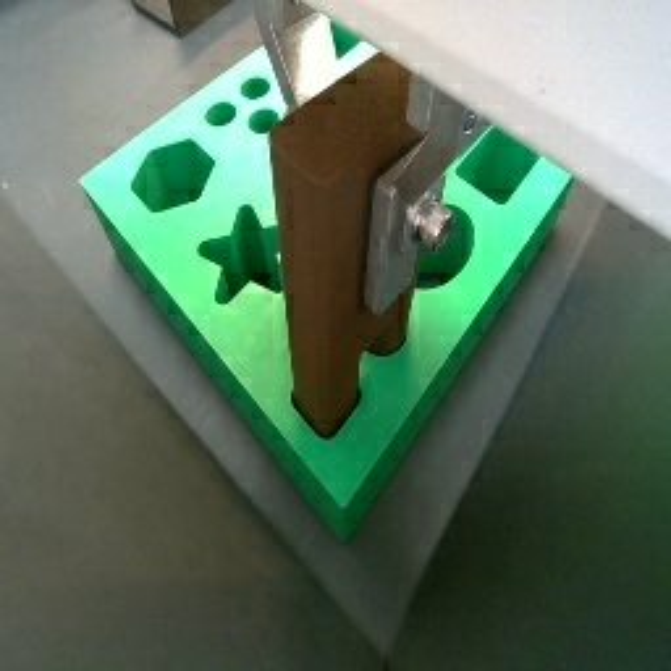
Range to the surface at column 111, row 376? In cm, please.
It's about 22.8 centimetres away.

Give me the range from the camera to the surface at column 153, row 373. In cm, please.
I'd say 25.2 centimetres.

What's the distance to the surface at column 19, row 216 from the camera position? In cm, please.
31.7 centimetres, roughly.

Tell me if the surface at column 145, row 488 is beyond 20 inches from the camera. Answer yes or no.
No

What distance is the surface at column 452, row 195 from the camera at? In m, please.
I'd say 0.244 metres.

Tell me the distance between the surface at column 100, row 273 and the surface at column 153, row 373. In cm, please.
Estimated: 8.3 centimetres.

